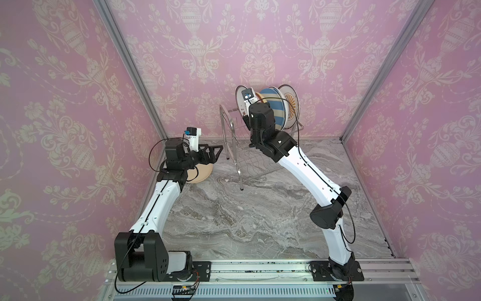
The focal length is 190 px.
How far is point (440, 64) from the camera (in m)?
0.663
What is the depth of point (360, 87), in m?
0.983
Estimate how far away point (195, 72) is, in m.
0.929
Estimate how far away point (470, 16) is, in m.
0.576
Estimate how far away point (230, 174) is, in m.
1.058
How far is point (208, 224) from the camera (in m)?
0.883
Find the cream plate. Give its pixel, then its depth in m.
(197, 174), 0.735 m
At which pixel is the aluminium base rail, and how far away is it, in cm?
(296, 280), 73.8 cm
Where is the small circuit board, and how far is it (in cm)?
(176, 290), 74.6 cm
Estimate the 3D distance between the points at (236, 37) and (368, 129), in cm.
84.6
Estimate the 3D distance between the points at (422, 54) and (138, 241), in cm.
116.3
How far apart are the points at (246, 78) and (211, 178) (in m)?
0.567
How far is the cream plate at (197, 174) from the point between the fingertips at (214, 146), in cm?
14.3
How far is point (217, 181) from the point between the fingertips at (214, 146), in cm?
29.9
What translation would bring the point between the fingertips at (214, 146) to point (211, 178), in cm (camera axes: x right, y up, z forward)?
-5.7, -17.0, 23.9
